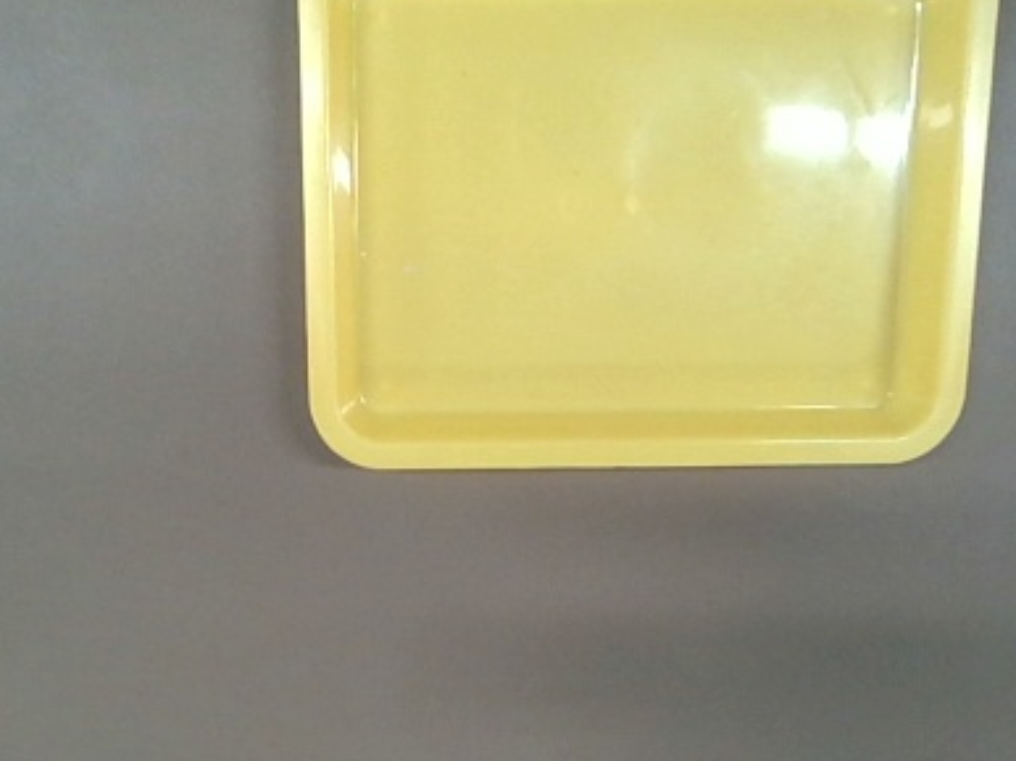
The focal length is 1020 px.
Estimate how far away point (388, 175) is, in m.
0.52
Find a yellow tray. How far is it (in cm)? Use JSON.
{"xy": [648, 185], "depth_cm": 52.1}
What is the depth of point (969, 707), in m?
0.57
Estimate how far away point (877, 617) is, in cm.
56.1
